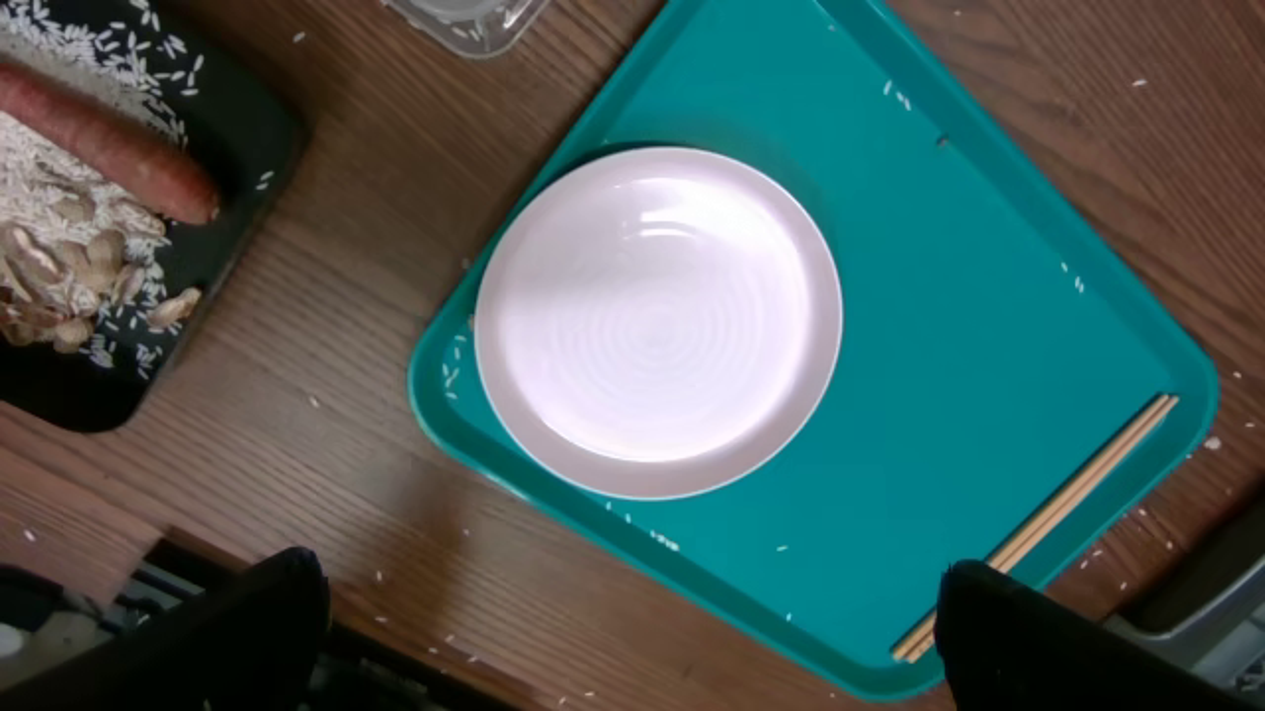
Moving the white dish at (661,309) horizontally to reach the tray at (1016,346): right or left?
Right
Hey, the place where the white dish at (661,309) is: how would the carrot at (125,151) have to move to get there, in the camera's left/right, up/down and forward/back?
22.1 cm right / 5.9 cm down / 7.9 cm forward
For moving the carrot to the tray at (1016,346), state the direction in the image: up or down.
Down
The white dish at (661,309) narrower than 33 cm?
Yes
